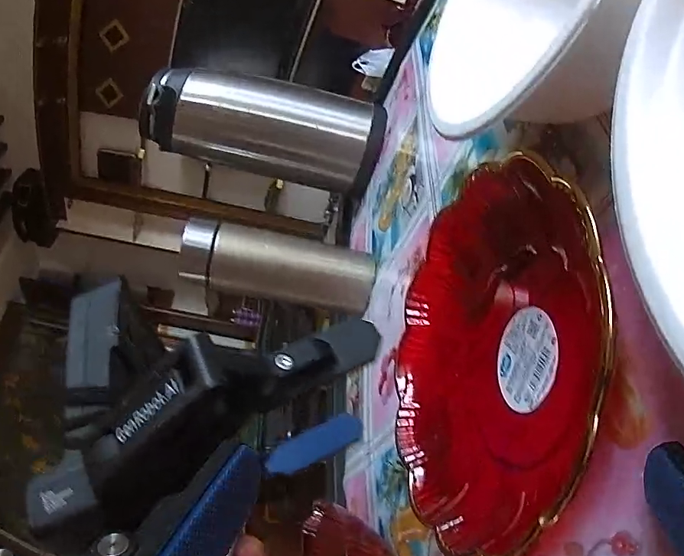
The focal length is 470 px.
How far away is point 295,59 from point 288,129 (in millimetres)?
2019

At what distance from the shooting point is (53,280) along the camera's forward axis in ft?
11.831

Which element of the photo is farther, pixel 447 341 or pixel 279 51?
pixel 279 51

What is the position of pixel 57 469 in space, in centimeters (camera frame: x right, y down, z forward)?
(-11.6, 6.9, 15.0)

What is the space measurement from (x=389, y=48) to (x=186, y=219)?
177.2cm

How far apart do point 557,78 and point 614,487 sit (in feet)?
0.433

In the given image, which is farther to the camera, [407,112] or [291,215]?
[291,215]

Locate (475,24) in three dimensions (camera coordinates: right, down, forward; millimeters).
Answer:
(61, -132, 211)

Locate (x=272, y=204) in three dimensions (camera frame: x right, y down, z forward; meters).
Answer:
(-0.484, -0.501, 3.195)

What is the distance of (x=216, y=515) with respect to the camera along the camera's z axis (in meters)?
0.090

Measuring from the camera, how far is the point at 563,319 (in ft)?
0.540

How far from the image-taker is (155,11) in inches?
84.71

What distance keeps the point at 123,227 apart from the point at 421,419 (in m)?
3.484

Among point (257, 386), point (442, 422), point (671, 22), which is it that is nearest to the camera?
point (671, 22)

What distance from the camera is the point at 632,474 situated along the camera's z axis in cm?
11.6

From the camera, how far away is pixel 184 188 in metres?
3.099

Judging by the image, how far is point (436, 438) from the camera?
0.209 meters

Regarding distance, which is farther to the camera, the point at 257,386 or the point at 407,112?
the point at 407,112

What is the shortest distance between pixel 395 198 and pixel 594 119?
28.2cm

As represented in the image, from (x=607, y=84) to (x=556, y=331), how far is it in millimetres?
96

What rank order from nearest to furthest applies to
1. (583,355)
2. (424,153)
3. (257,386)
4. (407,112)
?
1. (583,355)
2. (257,386)
3. (424,153)
4. (407,112)

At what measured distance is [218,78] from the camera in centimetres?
53.9

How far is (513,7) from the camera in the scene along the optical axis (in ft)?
0.670
